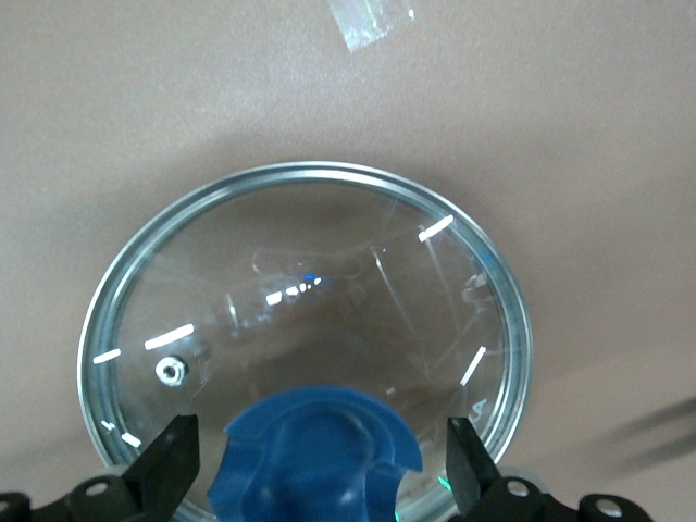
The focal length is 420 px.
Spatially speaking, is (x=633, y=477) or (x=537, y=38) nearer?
(x=537, y=38)

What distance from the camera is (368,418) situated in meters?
0.125

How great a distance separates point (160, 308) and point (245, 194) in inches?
2.15

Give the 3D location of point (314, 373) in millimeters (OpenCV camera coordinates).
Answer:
(-15, 44, 172)

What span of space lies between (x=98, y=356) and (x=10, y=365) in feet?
0.109

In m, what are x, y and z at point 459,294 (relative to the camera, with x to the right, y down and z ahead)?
(0.043, 0.011, 0.168)

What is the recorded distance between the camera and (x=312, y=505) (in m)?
0.117

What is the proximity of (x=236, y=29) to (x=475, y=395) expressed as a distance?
0.166m

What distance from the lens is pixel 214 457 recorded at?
0.178 m

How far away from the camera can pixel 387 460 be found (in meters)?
0.123

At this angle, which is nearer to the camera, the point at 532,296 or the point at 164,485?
the point at 164,485

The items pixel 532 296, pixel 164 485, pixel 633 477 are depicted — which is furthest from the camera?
pixel 633 477

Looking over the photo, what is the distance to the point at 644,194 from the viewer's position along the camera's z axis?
0.165m

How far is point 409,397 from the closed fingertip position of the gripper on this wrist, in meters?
0.038

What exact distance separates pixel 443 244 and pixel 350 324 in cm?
4.8

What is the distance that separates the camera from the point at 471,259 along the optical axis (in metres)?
0.164

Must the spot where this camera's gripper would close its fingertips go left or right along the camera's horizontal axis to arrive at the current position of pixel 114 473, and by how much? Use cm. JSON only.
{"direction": "left", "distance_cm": 5.6}

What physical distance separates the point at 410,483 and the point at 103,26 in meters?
0.211

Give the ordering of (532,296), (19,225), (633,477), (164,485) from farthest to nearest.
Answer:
1. (633,477)
2. (532,296)
3. (19,225)
4. (164,485)

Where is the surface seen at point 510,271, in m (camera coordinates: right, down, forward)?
(0.063, 0.002, 0.166)

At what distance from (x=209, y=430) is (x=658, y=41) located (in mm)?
226

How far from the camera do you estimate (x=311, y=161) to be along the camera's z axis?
0.490 ft

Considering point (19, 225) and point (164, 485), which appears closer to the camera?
point (164, 485)

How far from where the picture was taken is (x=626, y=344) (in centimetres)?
18.3

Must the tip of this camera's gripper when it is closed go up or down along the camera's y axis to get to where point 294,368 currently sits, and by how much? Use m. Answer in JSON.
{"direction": "up", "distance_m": 0.021}

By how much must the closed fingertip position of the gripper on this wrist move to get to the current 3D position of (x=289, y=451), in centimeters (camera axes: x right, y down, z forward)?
(-0.8, -0.8, -4.3)

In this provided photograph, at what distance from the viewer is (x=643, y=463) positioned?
0.659 feet
